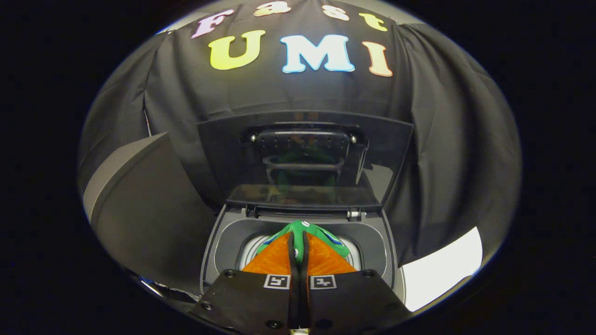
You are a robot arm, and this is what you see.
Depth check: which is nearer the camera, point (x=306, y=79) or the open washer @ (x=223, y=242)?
The open washer @ (x=223, y=242).

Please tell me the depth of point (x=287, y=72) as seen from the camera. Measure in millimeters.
576 millimeters.

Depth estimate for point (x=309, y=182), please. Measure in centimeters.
26.7 centimeters.

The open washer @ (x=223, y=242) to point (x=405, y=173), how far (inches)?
38.1 inches.

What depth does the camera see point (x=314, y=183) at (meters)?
0.267 meters.

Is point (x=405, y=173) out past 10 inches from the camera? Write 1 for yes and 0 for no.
1

